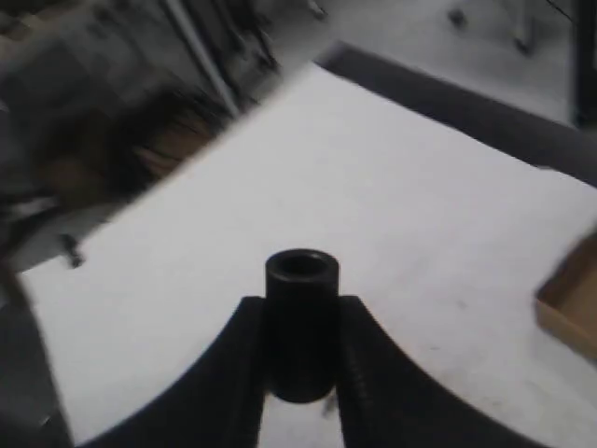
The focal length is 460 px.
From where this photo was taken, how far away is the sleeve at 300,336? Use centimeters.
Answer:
10.5 centimeters
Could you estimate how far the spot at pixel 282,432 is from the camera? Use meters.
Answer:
0.393 meters
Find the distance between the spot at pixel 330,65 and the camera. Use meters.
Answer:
0.625 meters
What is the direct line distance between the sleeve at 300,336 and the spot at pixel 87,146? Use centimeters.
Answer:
175.1 centimeters
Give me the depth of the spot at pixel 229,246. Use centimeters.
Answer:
51.4 centimeters
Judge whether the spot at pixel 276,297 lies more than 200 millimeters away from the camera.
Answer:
No
